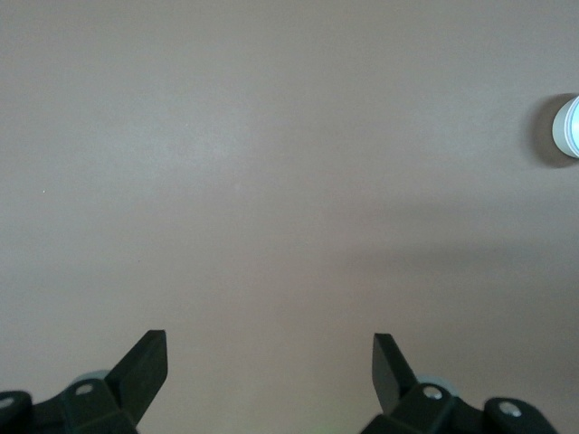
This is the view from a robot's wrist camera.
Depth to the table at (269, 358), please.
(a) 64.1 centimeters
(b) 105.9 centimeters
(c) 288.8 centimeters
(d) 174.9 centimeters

(a)

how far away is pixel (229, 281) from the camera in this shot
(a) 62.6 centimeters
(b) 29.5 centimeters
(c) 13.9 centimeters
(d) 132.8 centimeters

(a)

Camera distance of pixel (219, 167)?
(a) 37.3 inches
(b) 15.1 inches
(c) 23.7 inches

(c)

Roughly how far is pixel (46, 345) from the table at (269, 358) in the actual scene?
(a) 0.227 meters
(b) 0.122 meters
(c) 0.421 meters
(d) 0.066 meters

(c)

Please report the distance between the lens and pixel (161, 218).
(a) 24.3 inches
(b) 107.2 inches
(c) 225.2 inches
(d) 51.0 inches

(a)

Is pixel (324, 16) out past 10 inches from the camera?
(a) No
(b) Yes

(b)

